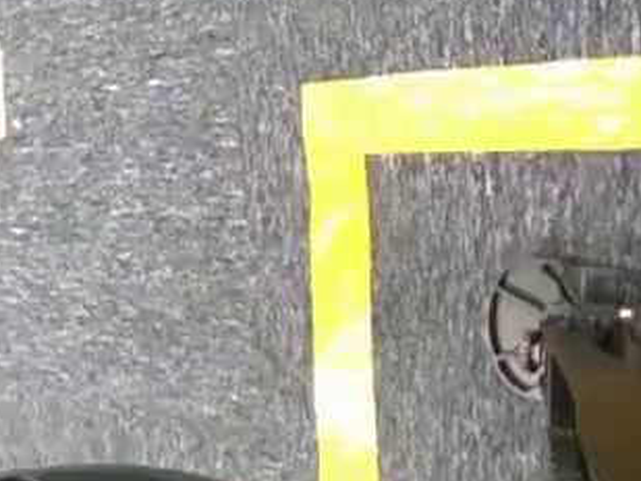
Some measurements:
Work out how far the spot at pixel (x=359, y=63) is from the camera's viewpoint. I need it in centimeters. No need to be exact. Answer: 71 cm
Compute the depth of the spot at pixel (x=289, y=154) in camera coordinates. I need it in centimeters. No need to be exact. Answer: 76 cm
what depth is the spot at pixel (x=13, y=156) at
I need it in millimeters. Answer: 986 mm
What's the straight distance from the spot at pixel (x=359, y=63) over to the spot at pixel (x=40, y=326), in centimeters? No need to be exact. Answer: 51 cm
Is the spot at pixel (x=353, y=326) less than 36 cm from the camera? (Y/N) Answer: N
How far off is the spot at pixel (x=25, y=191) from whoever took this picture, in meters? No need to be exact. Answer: 0.98 m
